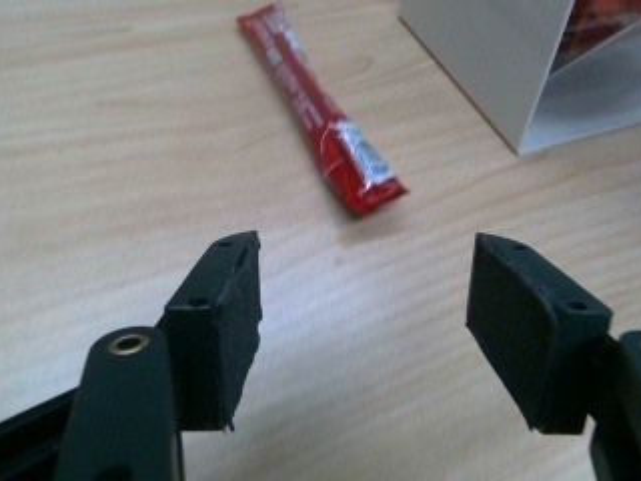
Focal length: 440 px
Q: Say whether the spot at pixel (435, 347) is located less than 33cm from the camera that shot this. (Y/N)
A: Y.
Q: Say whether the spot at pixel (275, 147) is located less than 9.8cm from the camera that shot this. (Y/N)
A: N.
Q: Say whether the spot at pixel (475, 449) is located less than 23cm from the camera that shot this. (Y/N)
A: Y.
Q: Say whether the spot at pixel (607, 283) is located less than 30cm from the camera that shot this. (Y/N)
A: Y.
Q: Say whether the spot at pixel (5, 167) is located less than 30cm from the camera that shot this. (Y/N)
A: Y.
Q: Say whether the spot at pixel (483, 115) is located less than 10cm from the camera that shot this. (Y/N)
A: N.
